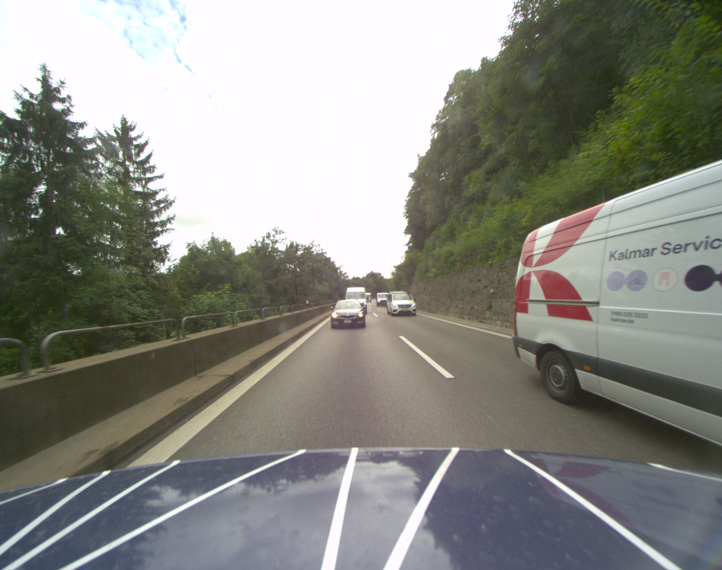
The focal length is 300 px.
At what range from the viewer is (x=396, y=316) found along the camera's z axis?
2286cm

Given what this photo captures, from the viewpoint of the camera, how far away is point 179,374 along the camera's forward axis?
197 inches

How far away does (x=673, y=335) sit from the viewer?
2573 millimetres

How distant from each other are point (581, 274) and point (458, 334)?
8721 millimetres

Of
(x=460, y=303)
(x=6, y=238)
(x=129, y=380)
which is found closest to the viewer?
(x=129, y=380)

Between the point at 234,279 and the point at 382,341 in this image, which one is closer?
the point at 382,341

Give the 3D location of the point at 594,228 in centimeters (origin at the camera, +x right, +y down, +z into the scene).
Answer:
(275, -66, 360)

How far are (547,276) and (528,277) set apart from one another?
0.45 m

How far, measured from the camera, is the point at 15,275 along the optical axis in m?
9.78

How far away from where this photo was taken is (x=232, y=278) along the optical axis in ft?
69.6

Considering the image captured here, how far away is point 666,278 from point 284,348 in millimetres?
8852

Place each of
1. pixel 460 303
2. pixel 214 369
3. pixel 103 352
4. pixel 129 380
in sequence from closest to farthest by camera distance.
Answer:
pixel 129 380 < pixel 214 369 < pixel 103 352 < pixel 460 303

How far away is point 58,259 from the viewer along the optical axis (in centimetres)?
1101

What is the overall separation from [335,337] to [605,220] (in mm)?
9988

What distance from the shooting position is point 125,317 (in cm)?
1318

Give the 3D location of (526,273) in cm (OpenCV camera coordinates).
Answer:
(264, -16, 484)

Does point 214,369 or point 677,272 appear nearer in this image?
point 677,272

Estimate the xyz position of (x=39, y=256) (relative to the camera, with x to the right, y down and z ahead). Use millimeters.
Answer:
(-11409, -996, 10360)

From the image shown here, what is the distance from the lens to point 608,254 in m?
3.31

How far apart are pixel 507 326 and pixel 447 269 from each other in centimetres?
1853

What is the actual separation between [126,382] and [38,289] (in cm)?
969

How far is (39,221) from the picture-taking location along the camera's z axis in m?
11.1
